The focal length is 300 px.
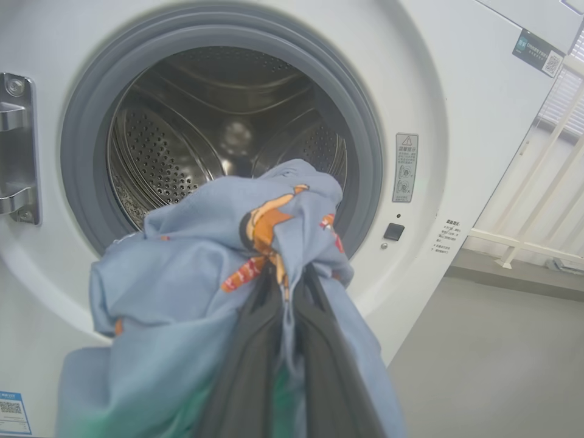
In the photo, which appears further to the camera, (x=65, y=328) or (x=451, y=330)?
(x=451, y=330)

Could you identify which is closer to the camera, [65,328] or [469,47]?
[469,47]

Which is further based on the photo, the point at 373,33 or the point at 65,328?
the point at 65,328

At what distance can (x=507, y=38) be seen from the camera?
0.871ft

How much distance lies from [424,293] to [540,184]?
1268mm

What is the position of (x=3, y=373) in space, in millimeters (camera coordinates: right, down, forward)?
(-362, 195, 359)

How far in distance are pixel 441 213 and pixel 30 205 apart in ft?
1.43

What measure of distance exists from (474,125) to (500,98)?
36 mm

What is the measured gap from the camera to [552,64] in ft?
0.93

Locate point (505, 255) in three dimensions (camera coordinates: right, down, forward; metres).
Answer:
(1.043, 0.181, 1.409)

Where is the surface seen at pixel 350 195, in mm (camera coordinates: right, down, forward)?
(70, -27, 347)

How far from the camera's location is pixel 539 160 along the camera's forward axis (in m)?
1.19

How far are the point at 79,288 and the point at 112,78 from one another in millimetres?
235

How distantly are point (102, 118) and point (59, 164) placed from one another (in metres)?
0.06

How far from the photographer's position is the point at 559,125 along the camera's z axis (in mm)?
1112

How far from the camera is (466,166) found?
12.62 inches

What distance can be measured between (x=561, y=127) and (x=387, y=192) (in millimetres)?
1280

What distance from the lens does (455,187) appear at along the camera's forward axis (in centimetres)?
33.2

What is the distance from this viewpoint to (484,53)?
0.27 metres

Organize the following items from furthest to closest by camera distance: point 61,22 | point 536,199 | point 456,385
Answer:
point 536,199
point 456,385
point 61,22

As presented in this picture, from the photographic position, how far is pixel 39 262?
312 millimetres

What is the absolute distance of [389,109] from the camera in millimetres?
294

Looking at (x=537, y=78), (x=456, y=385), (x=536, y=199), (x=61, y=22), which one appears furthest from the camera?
(x=536, y=199)
